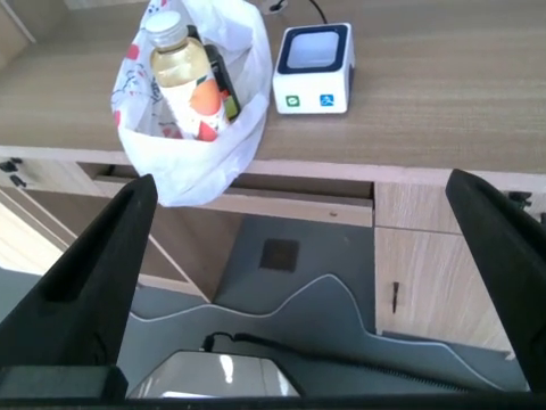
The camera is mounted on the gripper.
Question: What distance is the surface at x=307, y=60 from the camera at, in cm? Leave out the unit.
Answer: 48.2

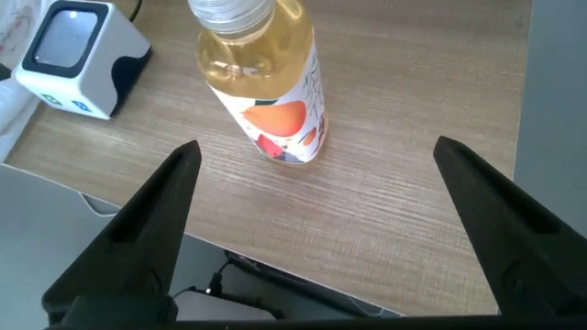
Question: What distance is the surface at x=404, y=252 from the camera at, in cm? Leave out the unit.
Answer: 23.7

